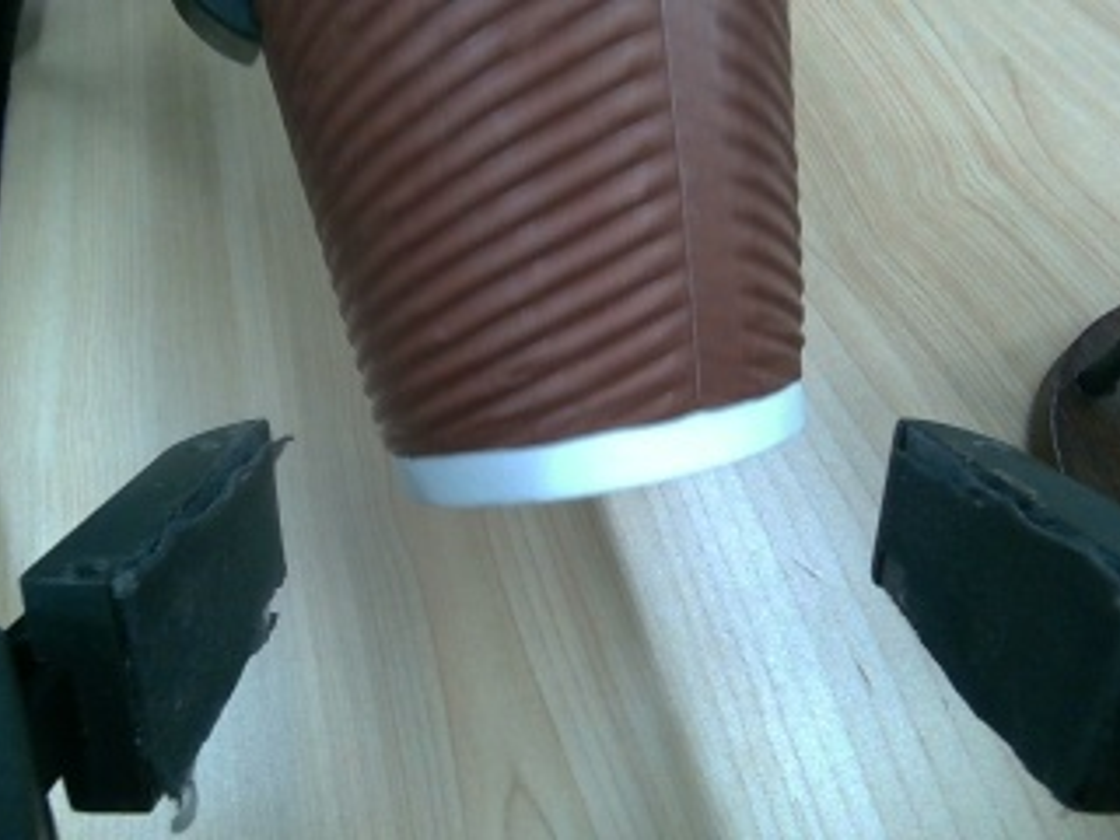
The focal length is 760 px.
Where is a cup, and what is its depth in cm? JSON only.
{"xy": [547, 152], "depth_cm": 7.8}
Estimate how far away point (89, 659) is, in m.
0.063
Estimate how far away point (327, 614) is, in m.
0.186
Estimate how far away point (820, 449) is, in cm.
19.5
